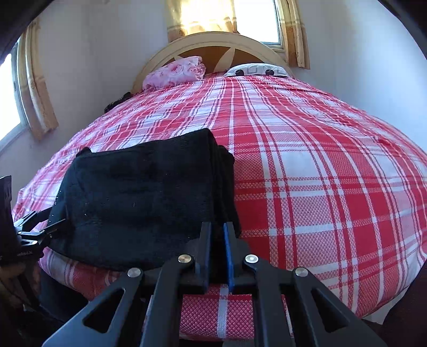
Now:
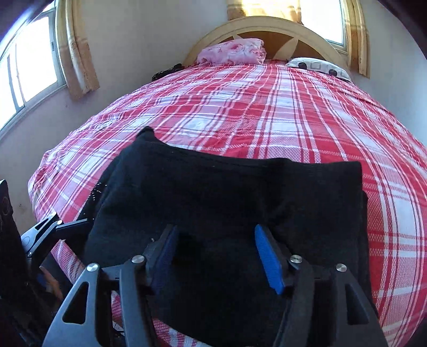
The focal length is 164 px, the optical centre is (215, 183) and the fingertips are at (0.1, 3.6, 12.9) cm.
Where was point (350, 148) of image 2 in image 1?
[244, 128]
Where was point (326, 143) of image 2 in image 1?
[220, 130]
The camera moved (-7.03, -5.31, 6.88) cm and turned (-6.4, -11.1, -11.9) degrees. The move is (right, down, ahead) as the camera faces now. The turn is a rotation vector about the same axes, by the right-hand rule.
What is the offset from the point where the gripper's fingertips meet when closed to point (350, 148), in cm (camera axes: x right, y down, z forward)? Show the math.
Match in image 1: (244, 128)
Lens distortion: too large to triangulate
Estimated depth: about 16.2 cm
Right of the camera: about 18.4 cm
Down from the camera: about -4.8 cm
Offset = (right, down, depth) - fingertips = (18.4, -4.8, 16.2) - (0.1, 3.6, 12.9) = (18.3, -8.4, 3.3) cm
Between the fingers? no
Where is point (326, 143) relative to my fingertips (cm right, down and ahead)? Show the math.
Match in image 1: (220, 130)
Lens distortion: too large to triangulate
Estimated depth: about 17.6 cm
Right of the camera: about 14.8 cm
Down from the camera: about -5.3 cm
Offset = (right, down, depth) - fingertips = (14.8, -5.3, 17.6) - (0.1, 3.6, 12.9) = (14.7, -8.9, 4.7) cm
Between the fingers? no
